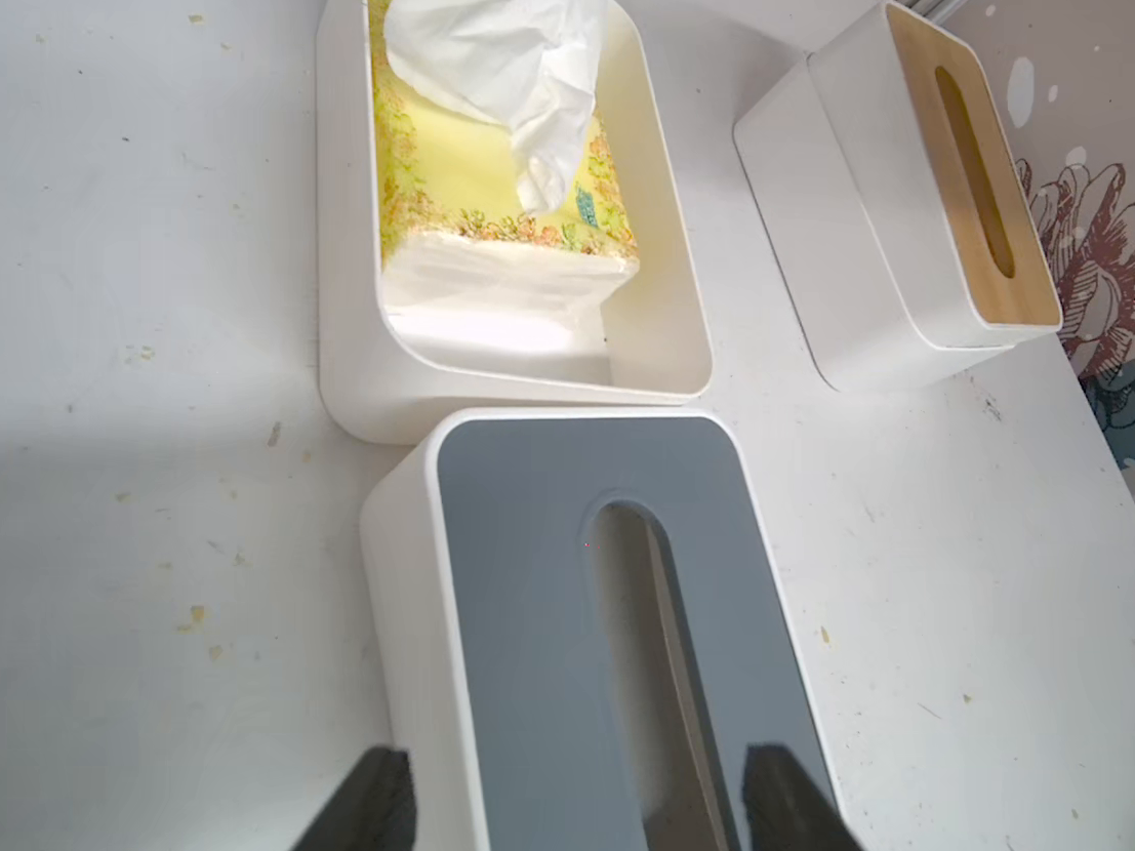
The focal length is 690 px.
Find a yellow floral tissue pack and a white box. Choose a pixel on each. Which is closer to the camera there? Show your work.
Yellow floral tissue pack: pixel (471, 253), depth ≈ 22.2 cm
White box: pixel (875, 143), depth ≈ 36.2 cm
Comparison: 22.2 < 36.2
Closer: yellow floral tissue pack
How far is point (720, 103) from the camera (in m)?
0.447
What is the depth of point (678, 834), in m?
0.173
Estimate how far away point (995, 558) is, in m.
0.427
